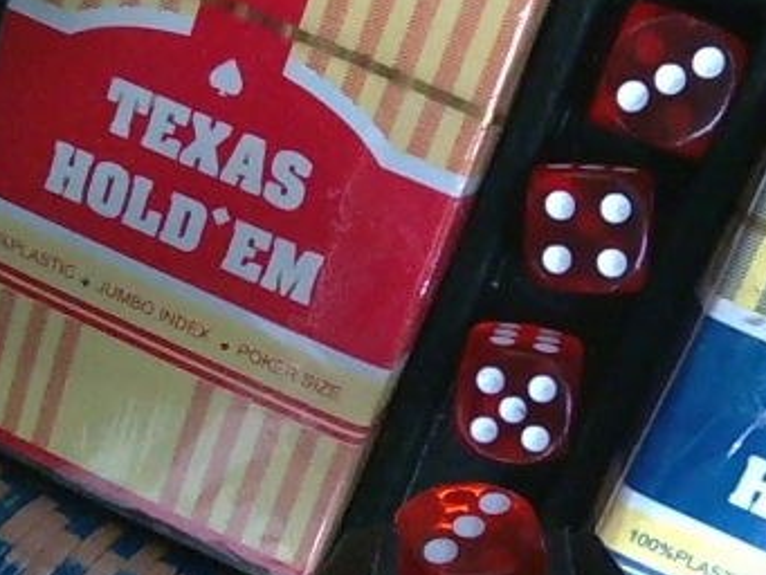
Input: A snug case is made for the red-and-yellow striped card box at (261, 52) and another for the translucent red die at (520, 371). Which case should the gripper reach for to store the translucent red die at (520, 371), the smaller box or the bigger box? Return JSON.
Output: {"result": "the smaller box"}
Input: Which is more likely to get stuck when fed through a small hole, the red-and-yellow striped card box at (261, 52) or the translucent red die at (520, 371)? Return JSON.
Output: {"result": "the red-and-yellow striped card box"}
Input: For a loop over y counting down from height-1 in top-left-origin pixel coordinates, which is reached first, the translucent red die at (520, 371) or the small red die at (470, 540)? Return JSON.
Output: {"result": "the small red die"}
